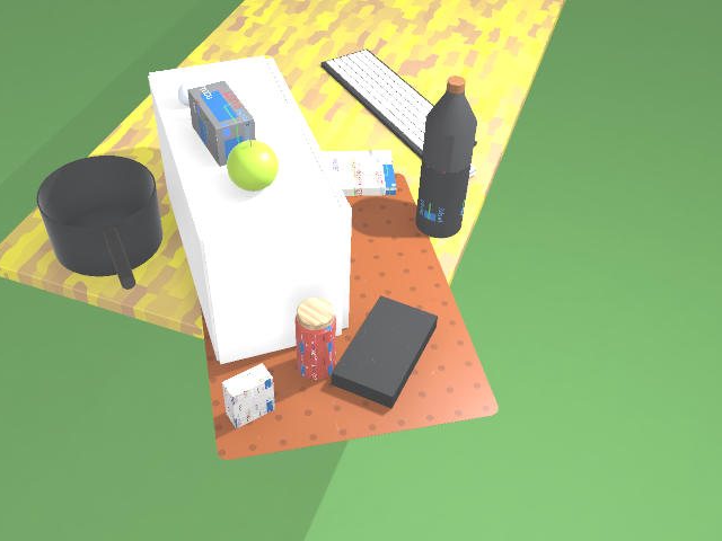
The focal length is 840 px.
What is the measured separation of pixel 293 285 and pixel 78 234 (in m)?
0.398

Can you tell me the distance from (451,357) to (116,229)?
59.6 cm

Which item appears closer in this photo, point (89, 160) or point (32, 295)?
point (89, 160)

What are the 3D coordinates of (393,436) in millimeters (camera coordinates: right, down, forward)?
(85, 439, 2207)

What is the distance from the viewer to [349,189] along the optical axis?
1.630 metres

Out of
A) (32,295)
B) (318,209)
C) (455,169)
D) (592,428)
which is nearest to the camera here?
(318,209)

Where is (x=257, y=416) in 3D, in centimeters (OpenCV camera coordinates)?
(-15.5, 22.0, 125.7)

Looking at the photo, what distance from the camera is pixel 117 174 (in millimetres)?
1547

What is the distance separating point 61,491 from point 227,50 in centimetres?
115.6

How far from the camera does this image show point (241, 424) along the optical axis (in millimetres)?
1246

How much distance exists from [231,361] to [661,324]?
5.342ft

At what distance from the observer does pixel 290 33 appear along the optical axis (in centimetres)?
208.6

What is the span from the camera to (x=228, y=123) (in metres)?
1.233

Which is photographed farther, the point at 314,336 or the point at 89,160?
the point at 89,160

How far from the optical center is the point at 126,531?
6.541 ft

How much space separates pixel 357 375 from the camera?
50.60 inches

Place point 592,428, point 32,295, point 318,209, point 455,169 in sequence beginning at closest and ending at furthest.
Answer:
point 318,209 → point 455,169 → point 592,428 → point 32,295

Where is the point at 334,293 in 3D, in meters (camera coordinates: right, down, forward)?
(-0.041, 0.036, 1.308)

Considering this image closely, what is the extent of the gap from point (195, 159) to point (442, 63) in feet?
2.991

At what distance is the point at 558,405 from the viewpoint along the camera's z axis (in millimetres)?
2296

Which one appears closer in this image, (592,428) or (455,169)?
(455,169)

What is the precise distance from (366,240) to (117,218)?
1.532 feet

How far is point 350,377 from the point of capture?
4.210 feet
